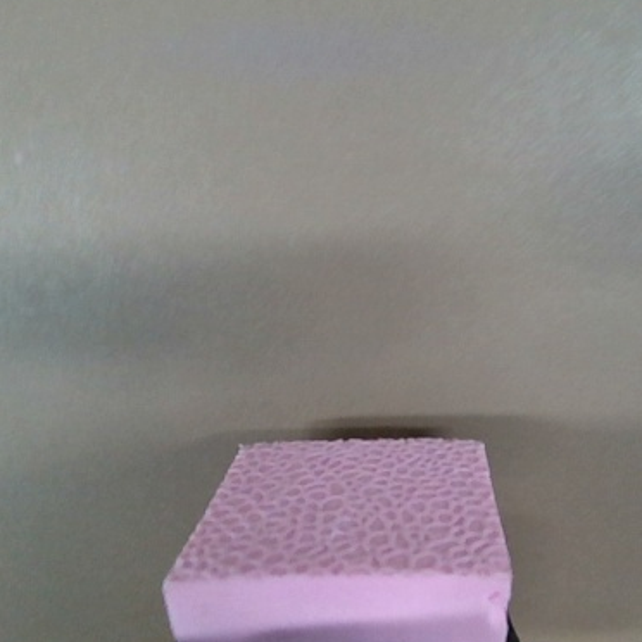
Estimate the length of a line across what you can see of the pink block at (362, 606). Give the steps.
Actual span: about 5.7 cm
Opposite edges: (168, 606), (506, 606)
Apparent span = 506 - 168 = 338 px
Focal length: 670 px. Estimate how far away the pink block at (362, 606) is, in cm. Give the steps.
Distance = focal length * actual span / apparent span = 670 * 5.7 / 338 = 11.3 cm
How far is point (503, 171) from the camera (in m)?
0.173
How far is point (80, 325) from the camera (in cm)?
18.7
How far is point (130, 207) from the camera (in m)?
0.179
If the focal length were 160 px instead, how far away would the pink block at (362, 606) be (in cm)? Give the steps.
Distance = focal length * actual span / apparent span = 160 * 5.7 / 338 = 2.7 cm
